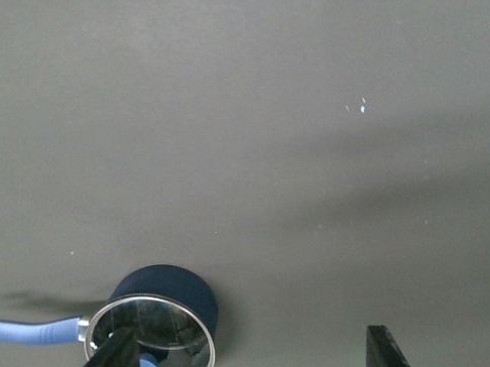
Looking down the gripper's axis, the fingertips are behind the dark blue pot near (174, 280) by 37cm.
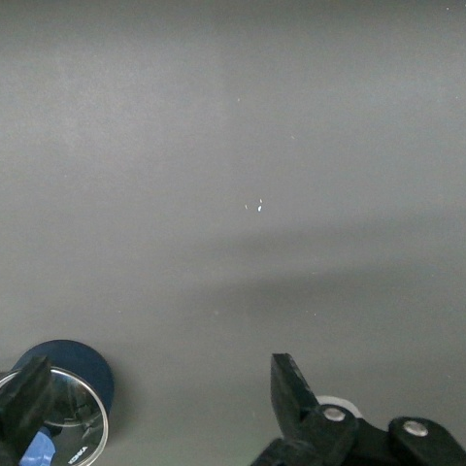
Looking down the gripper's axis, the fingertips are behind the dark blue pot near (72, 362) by 35cm.
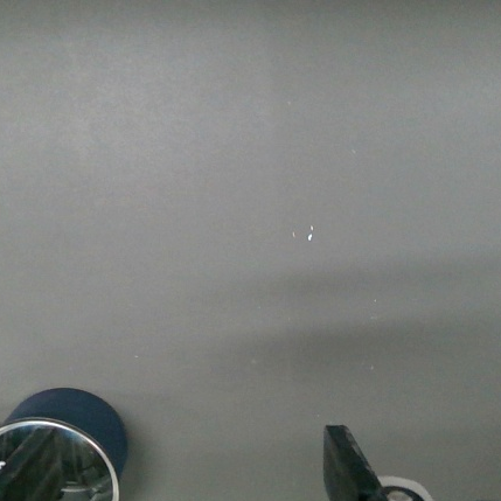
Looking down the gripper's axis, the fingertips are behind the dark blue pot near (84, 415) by 36cm.
